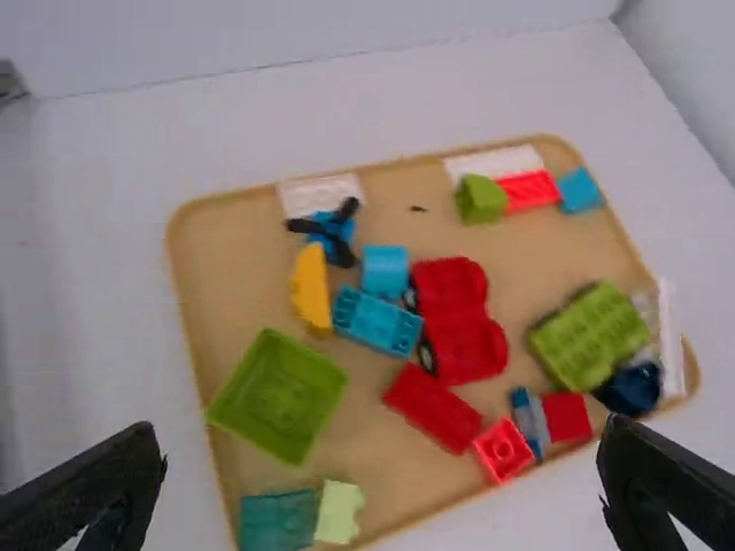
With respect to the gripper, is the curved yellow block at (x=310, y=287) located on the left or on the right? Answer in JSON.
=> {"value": "left"}
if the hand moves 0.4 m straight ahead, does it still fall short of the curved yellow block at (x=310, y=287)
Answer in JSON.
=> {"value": false}
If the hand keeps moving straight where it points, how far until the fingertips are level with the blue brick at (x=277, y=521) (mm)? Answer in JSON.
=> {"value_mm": 107}
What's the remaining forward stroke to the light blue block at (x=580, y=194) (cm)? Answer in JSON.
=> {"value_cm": 32.2}
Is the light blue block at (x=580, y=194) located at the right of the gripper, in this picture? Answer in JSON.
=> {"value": true}
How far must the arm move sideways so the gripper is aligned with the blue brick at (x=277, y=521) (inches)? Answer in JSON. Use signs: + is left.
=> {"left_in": 2.4}
